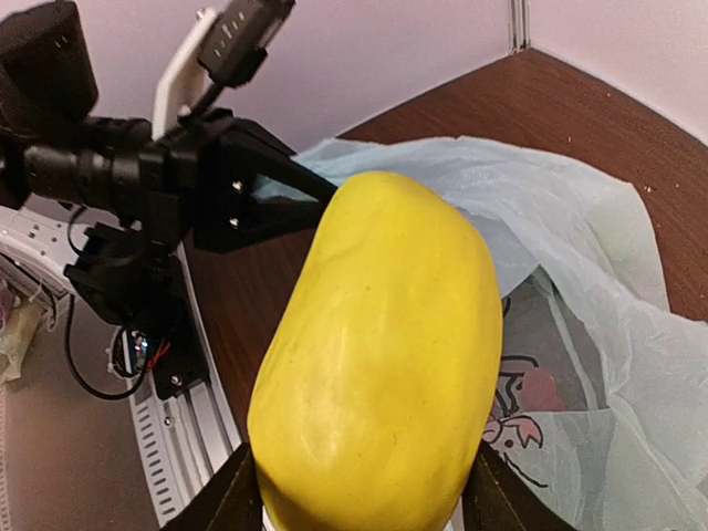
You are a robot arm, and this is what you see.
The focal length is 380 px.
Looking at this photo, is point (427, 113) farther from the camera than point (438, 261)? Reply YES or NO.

YES

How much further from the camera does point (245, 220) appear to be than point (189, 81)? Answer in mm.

Subtracting the depth of point (189, 81) from that of point (245, 220) gives 38 millimetres.

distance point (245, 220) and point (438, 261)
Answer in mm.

The actual distance between point (245, 220) and point (438, 261) is close to 133 millimetres.

